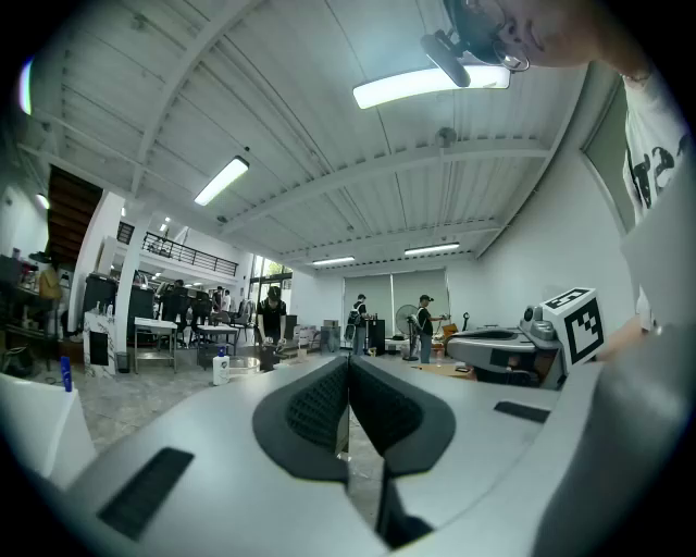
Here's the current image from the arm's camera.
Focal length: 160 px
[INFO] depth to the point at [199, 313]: 9.2 feet
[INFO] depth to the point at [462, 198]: 7.8 feet
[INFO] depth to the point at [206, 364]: 8.3 feet
